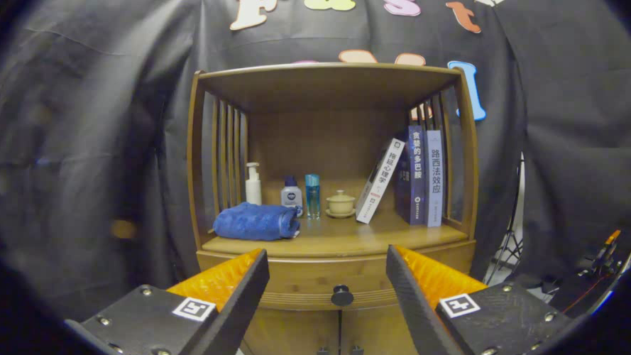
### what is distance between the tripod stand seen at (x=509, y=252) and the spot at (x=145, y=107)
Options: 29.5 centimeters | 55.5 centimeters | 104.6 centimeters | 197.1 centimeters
197.1 centimeters

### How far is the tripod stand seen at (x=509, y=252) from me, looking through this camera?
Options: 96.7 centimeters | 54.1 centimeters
96.7 centimeters

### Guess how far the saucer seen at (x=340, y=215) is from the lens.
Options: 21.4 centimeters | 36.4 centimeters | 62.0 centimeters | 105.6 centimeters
62.0 centimeters

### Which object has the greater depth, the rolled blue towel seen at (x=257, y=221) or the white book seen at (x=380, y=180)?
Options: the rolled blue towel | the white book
the white book

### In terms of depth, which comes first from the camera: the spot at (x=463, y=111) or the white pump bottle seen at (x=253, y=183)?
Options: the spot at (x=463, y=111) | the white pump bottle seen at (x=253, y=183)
the spot at (x=463, y=111)

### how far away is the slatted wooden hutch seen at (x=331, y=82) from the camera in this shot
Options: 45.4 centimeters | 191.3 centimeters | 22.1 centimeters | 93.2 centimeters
45.4 centimeters

